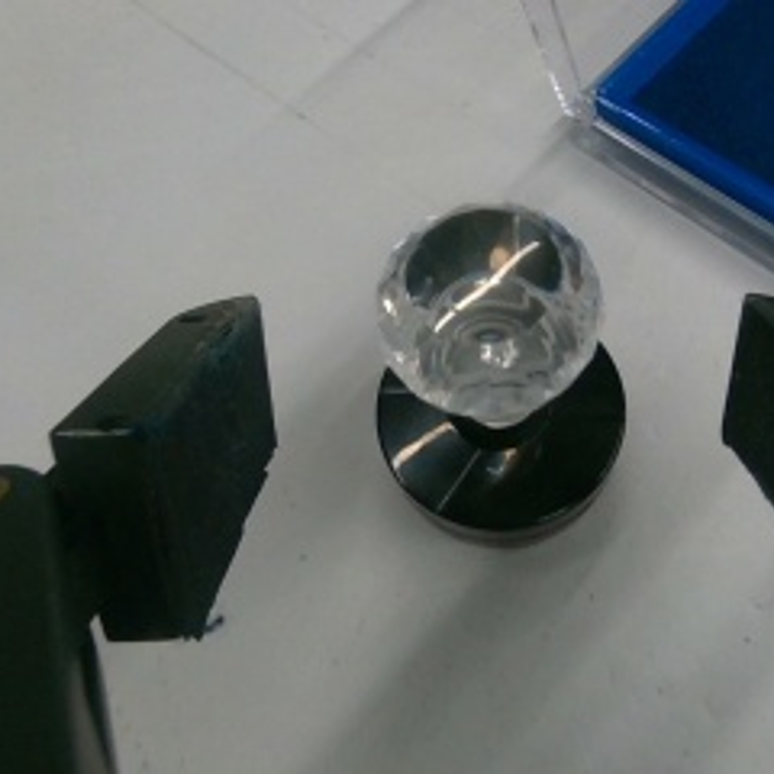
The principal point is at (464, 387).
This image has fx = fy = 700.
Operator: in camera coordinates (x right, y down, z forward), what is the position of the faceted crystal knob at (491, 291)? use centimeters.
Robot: (0.4, -1.4, 10.5)
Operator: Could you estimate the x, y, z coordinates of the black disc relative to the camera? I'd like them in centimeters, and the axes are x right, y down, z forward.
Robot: (0.8, 1.9, 14.4)
